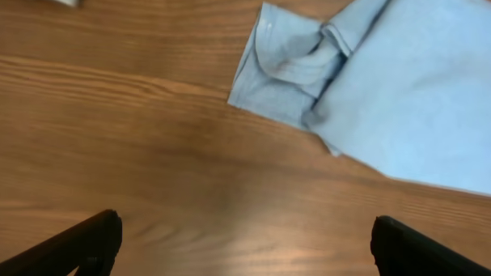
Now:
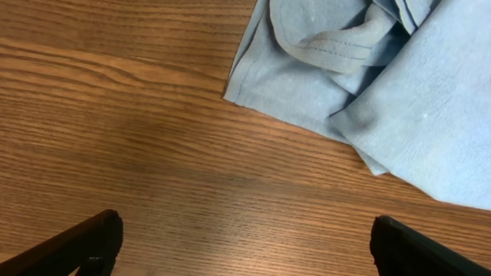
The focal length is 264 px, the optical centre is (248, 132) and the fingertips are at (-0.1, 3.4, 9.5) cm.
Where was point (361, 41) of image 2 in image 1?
[312, 63]
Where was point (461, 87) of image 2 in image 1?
[389, 91]
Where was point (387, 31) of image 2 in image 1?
[334, 55]
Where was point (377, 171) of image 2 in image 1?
[335, 153]
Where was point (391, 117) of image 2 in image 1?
[341, 113]
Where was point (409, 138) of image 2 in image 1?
[355, 127]
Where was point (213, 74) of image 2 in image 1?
[221, 87]
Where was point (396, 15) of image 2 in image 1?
[338, 45]
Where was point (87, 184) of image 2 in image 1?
[136, 163]
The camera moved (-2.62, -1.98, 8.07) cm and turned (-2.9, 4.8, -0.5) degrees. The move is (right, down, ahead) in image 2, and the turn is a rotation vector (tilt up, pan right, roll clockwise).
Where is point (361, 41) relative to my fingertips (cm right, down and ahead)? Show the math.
Same point in image 1: (312, 63)
Lens distortion: small
Without the rotation = (312, 63) rotated by (2.9, -4.8, 0.5) degrees = (290, 50)
Shift in x = 290 - 361 = -71 px
Pixels from centre = 290 - 248 = 42 px
Depth = (focal length * move right - pixels from centre * move ahead) / shift = (264 * (-2.62) - 42 * 8.07) / (-71) = (-691.68 - 338.94) / (-71) = -1030.62 / (-71) = 14.5 cm
Right of the camera = (x - centre x) * depth / focal length = (361 - 248) * 14.5 / 264 = 6.2 cm
Down from the camera = (y - centre y) * depth / focal length = (41 - 132) * 14.5 / 264 = -5.0 cm
From the fingertips = (right, down, depth) - fingertips = (6.2, -5.0, 14.5) - (-0.1, 3.4, 9.5) = (6.3, -8.4, 5.0) cm
Would the fingertips close on that exact spot? no
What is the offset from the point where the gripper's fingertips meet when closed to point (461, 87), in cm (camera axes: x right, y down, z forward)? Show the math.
Same point in image 1: (389, 91)
Lens distortion: small
Without the rotation = (389, 91) rotated by (2.9, -4.8, 0.5) degrees = (363, 80)
Shift in x = 363 - 461 = -98 px
Pixels from centre = 363 - 248 = 115 px
Depth = (focal length * move right - pixels from centre * move ahead) / shift = (264 * (-2.62) - 115 * 8.07) / (-98) = (-691.68 - 928.05) / (-98) = -1619.73 / (-98) = 16.5 cm
Right of the camera ~ 13.5 cm
Down from the camera ~ -2.8 cm
From the fingertips = (right, down, depth) - fingertips = (13.5, -2.8, 16.5) - (-0.1, 3.4, 9.5) = (13.6, -6.2, 7.0) cm
Would the fingertips close on that exact spot? no
